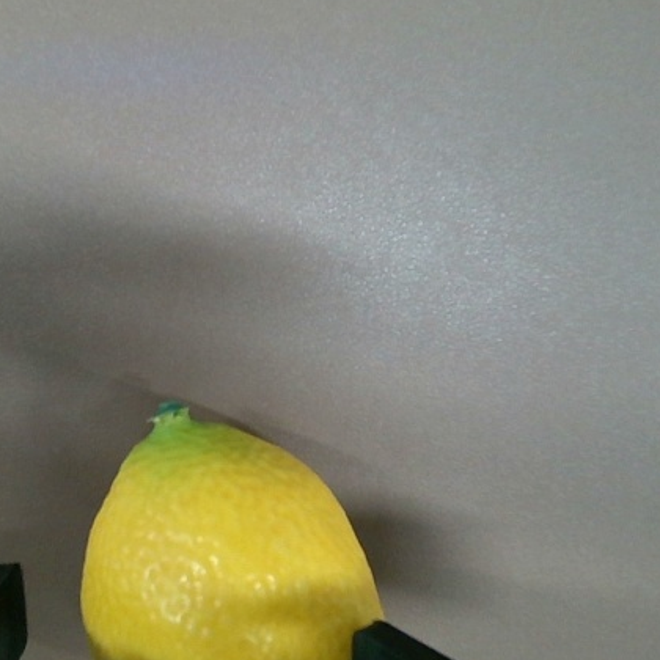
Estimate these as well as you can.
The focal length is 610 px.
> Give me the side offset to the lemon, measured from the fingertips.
right 0.7 centimeters
